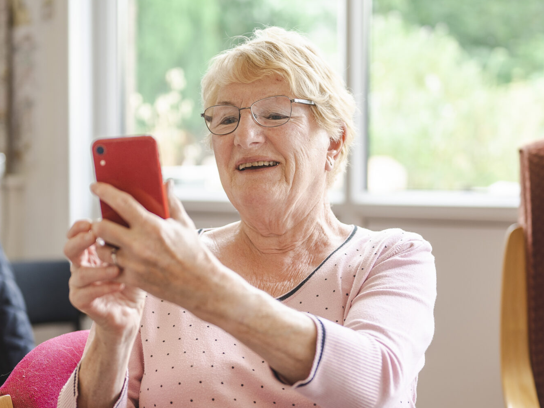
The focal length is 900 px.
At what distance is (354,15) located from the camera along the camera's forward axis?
9.48ft

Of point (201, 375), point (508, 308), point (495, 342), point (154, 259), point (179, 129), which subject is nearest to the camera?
point (154, 259)

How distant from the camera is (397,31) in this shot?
2949 millimetres

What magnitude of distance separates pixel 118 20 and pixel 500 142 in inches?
56.1

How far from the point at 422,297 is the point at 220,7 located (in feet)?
6.72

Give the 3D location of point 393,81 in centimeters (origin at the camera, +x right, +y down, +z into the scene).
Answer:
(40, -40, 295)

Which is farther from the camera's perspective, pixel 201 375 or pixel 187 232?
pixel 201 375

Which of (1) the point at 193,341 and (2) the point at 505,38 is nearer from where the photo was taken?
(1) the point at 193,341

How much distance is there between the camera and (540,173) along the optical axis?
6.84 feet

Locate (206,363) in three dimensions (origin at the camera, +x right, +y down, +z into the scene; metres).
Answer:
(-0.10, 0.25, 1.39)

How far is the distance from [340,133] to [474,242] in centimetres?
117

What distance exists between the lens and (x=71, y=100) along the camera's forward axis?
10.3 feet

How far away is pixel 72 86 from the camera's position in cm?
315

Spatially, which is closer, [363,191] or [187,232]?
[187,232]

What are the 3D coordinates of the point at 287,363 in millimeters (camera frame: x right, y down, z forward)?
(21, 206, 1158)

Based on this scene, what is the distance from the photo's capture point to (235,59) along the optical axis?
157cm

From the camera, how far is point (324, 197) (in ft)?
5.27

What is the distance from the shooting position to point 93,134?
3.29 m

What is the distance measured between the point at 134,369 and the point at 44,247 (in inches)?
75.4

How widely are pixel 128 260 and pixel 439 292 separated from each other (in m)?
1.75

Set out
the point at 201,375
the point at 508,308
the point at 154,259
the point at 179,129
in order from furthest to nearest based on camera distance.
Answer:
the point at 179,129 → the point at 508,308 → the point at 201,375 → the point at 154,259

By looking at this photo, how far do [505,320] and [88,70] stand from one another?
1.86 metres

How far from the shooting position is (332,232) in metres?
1.59
